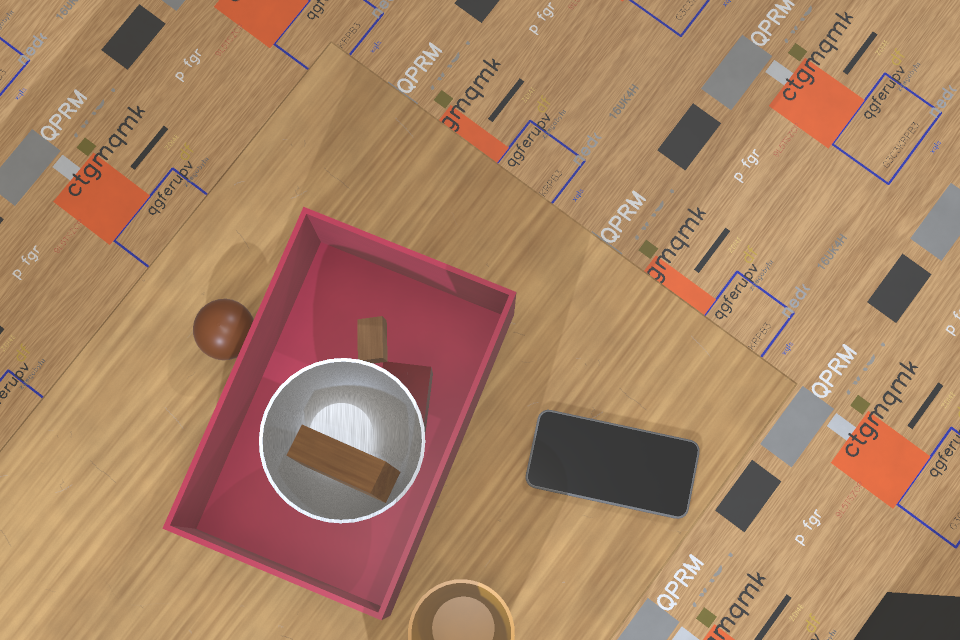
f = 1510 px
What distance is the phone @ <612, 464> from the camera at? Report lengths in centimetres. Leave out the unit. 139
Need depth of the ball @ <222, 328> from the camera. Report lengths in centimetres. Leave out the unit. 136
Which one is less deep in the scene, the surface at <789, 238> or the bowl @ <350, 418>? bowl @ <350, 418>
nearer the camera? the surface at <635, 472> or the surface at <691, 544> surface at <635, 472>
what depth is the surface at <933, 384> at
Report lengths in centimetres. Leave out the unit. 223
